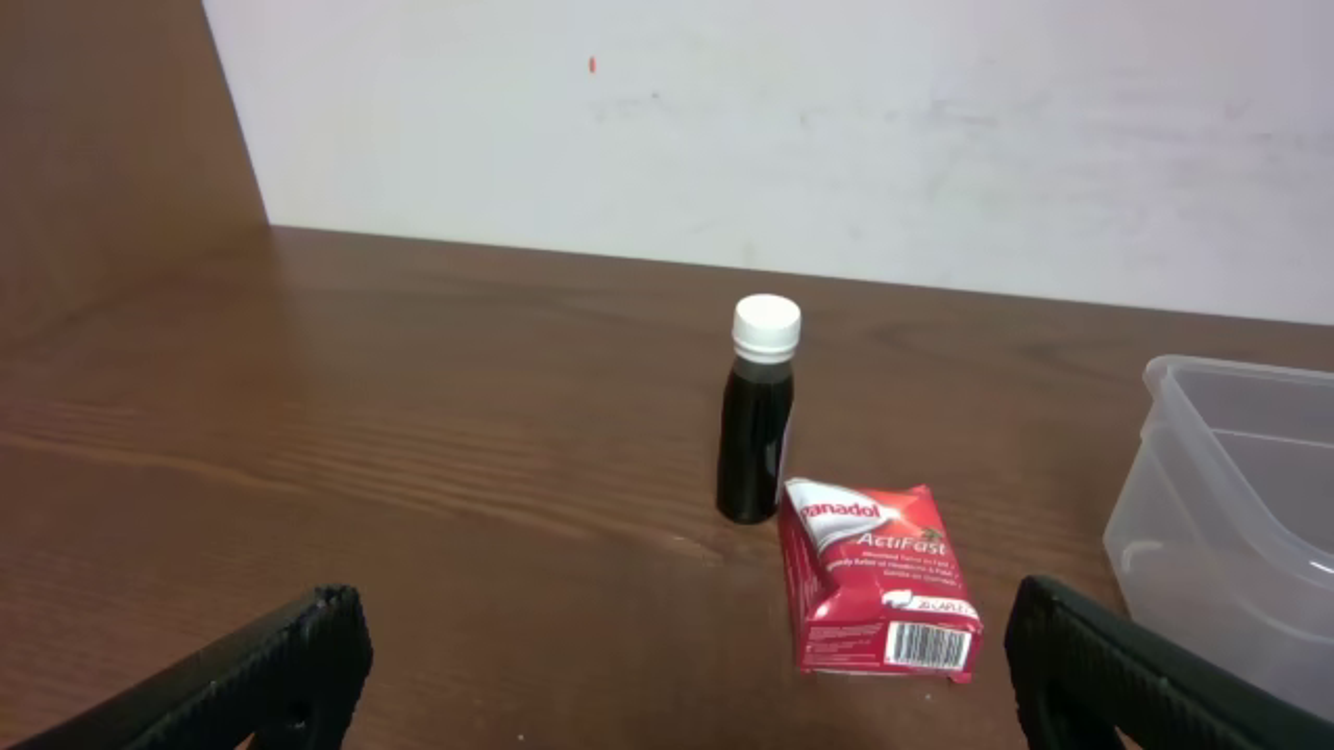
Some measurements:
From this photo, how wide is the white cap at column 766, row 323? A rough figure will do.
0.03 m
